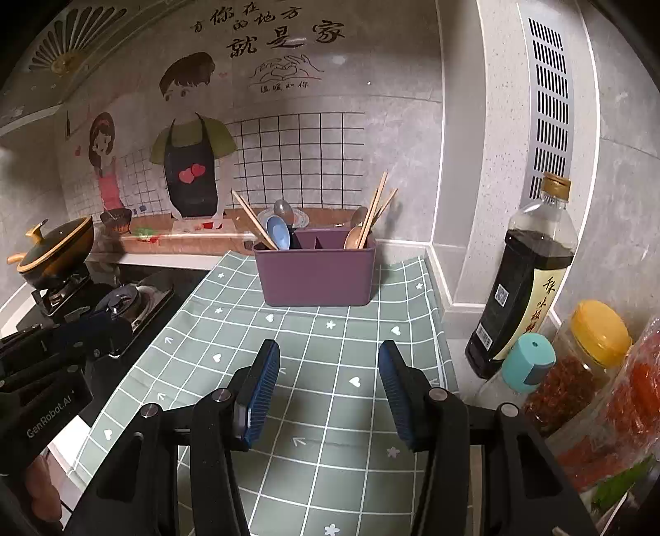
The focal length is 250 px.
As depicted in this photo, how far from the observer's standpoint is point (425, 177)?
41.9 cm

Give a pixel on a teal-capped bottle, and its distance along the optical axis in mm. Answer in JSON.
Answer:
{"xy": [526, 363], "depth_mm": 168}

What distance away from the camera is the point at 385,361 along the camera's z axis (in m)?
0.106

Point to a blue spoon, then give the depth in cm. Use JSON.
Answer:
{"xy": [276, 232], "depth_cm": 41.7}

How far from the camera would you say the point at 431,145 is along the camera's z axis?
38.3 centimetres

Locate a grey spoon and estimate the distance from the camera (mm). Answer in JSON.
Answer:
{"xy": [284, 208], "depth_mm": 504}

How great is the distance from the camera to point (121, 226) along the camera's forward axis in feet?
1.979

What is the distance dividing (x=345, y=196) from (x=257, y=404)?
0.444 meters

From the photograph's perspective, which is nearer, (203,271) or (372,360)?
(372,360)

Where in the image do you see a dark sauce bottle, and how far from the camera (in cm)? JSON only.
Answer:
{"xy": [524, 280], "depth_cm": 19.9}

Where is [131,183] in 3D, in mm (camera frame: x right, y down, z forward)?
(-558, -270, 515)

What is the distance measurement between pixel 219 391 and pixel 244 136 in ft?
1.615

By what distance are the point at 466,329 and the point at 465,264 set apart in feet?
0.339

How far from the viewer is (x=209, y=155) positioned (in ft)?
1.495

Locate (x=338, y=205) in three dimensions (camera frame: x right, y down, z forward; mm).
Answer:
(17, -144, 482)

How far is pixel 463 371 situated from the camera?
29.5 cm

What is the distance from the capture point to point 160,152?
45.8 centimetres

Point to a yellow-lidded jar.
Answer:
[594,343]

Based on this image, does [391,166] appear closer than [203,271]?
Yes

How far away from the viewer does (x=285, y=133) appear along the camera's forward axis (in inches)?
16.36

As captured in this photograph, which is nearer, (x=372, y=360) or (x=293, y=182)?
(x=372, y=360)

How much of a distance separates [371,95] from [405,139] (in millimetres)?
101

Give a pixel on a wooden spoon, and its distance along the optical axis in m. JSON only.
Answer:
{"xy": [354, 239], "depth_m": 0.407}
